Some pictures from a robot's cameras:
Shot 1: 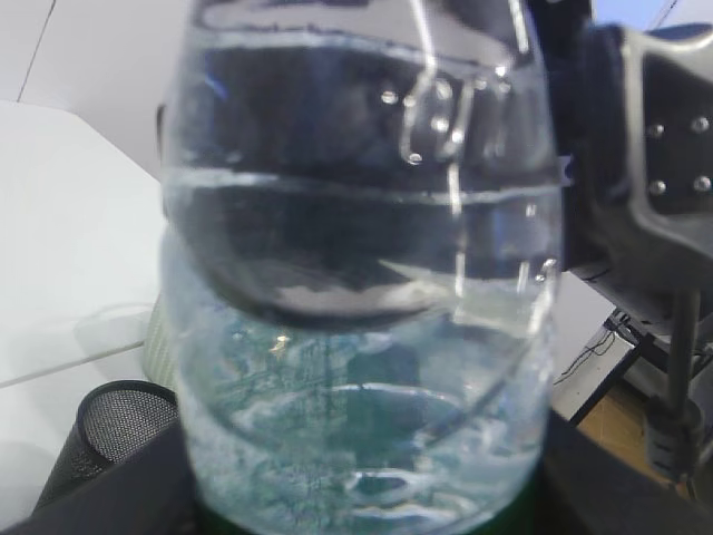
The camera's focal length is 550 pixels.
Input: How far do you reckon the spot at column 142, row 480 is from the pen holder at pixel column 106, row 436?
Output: Best guess: 31.2 centimetres.
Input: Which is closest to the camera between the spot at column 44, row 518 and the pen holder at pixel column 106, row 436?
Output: The spot at column 44, row 518, it seems.
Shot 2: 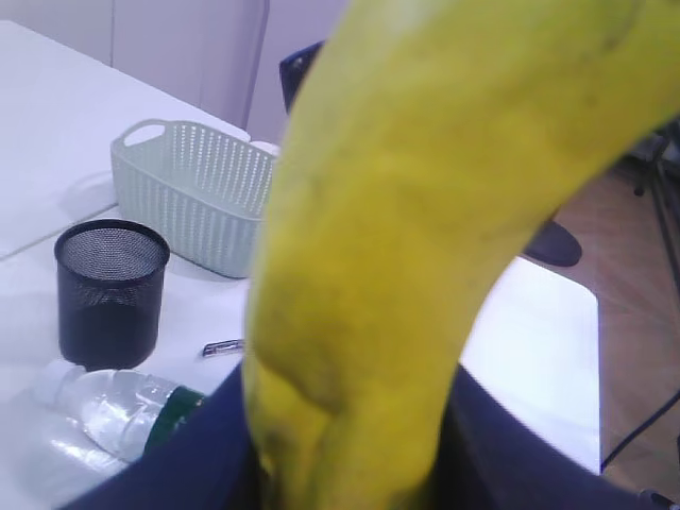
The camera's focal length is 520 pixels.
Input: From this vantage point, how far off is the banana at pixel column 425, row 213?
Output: Estimated at 5.9 centimetres.
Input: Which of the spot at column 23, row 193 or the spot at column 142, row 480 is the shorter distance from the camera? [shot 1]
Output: It's the spot at column 142, row 480.
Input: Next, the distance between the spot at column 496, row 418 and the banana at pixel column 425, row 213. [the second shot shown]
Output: Just about 4.2 centimetres.
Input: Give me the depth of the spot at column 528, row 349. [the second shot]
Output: It's roughly 62.6 centimetres from the lens.
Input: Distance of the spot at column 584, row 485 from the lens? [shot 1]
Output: Estimated at 7.0 centimetres.
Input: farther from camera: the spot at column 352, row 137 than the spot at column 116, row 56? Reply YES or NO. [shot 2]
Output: NO
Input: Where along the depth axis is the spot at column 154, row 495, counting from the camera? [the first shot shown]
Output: It's 7.0 centimetres away.
